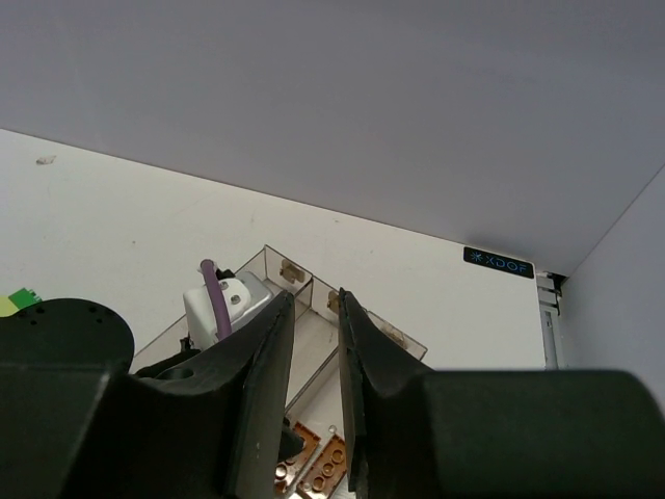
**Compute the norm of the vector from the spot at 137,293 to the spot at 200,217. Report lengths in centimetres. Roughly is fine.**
About 16 centimetres

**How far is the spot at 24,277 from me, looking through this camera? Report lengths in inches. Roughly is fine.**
About 21 inches

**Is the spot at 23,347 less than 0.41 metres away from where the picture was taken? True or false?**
True

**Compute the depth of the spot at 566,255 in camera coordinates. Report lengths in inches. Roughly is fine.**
About 24 inches

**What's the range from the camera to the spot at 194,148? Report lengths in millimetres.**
About 655 millimetres

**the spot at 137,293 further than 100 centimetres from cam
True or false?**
False

